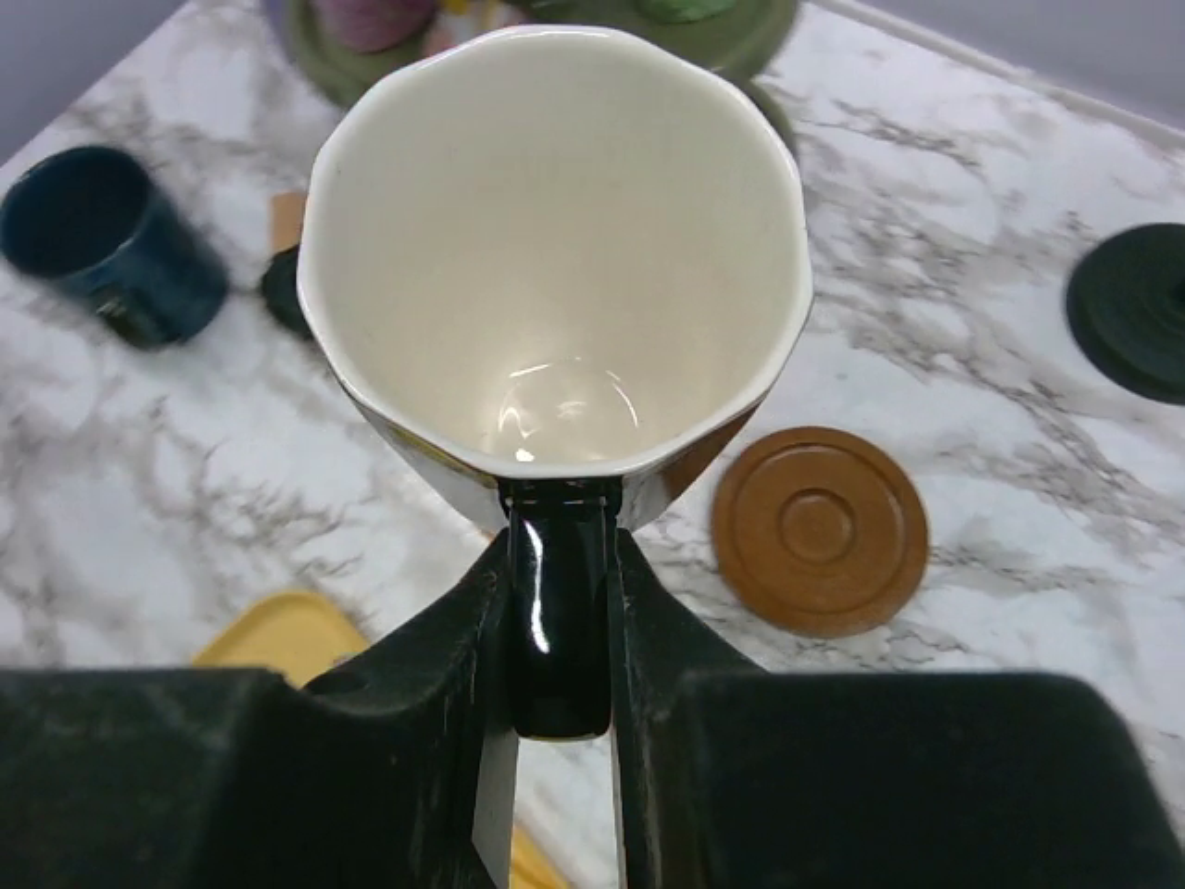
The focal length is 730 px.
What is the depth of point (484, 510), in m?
0.132
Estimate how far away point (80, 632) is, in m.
0.393
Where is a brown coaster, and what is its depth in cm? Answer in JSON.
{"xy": [821, 536], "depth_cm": 37.2}
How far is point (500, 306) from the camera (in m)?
0.167
